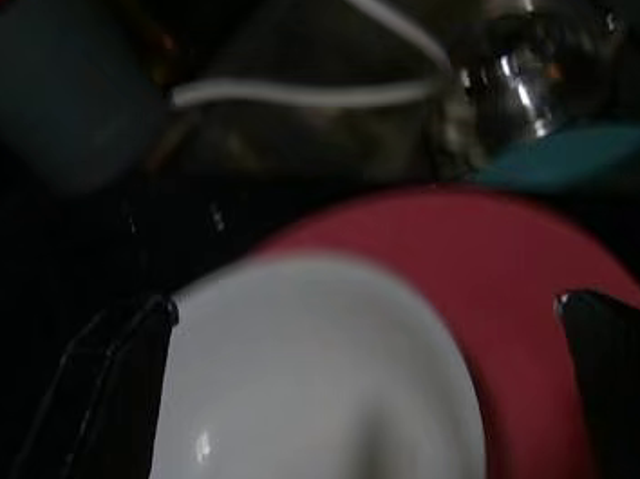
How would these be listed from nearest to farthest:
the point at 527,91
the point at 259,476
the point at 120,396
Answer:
the point at 120,396, the point at 259,476, the point at 527,91

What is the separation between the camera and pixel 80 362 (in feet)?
0.286

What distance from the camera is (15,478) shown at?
0.235 feet

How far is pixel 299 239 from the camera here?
0.320 metres

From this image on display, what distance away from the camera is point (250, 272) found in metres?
0.254

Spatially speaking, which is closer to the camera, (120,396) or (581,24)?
(120,396)

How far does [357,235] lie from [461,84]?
38.7 centimetres

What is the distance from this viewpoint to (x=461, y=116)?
65.5 cm

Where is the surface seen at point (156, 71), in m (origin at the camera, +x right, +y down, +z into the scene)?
(-0.131, -0.135, 0.578)

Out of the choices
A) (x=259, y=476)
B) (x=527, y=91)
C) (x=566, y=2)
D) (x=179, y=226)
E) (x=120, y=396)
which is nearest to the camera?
(x=120, y=396)

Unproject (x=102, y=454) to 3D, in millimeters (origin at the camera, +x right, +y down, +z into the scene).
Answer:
(-23, 23, 79)

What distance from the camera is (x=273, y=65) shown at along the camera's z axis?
611 mm

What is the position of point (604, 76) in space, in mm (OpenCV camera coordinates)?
(251, -144, 639)

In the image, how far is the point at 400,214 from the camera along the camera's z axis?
0.296m

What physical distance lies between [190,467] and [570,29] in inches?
21.19

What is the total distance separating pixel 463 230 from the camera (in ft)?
0.898

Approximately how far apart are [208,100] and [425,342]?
41.0 centimetres

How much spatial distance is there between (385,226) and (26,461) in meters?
0.234

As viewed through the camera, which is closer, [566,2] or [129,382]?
[129,382]

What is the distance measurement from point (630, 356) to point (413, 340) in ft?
0.373

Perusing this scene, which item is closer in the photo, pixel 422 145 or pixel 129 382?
pixel 129 382

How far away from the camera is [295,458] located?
0.797ft

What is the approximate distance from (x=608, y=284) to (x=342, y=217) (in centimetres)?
12.0
